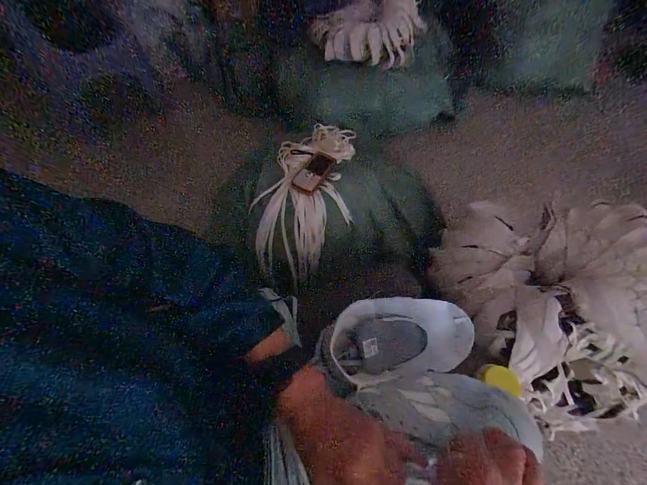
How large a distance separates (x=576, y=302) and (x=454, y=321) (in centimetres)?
23.5

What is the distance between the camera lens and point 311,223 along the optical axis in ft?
2.23

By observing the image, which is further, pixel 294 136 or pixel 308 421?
pixel 294 136

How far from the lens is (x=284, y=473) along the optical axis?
1.059ft

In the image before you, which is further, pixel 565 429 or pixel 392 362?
pixel 565 429

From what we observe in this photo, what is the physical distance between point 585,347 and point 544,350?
0.343 feet

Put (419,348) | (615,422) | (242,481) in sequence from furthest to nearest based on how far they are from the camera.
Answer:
(615,422), (419,348), (242,481)

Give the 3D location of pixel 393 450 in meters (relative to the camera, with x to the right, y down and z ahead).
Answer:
(0.079, 0.234, 0.333)

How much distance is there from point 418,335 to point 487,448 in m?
0.17

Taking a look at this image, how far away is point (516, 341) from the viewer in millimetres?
498

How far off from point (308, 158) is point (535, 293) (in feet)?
1.76

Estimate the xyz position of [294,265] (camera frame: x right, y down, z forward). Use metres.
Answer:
(-0.065, 0.052, 0.661)

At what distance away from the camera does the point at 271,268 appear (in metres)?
0.65

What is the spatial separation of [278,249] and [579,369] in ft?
2.11

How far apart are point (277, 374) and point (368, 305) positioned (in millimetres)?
166

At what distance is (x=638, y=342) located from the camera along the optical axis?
490 mm

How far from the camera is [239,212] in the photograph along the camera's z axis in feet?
2.22

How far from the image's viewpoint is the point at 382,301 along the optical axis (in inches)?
18.11

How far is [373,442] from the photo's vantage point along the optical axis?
1.119 feet

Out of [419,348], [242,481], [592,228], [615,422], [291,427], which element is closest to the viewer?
[242,481]

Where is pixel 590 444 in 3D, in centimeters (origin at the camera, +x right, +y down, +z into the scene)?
(67.2, 51.0, 74.4)

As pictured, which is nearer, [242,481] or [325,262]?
[242,481]

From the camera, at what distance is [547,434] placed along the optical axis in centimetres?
74.0
